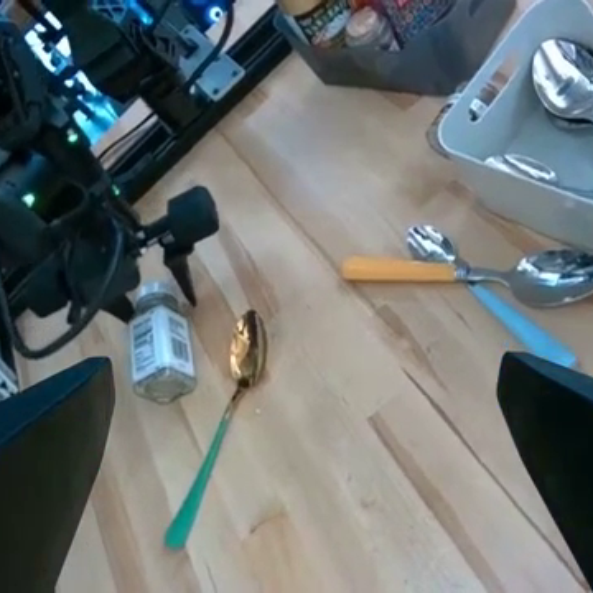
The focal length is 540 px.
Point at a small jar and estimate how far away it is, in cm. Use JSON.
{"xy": [160, 328], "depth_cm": 48.9}
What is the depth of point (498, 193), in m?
0.365
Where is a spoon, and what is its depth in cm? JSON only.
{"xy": [247, 354], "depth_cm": 44.6}
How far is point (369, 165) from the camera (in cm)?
49.1
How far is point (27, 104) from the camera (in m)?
0.383
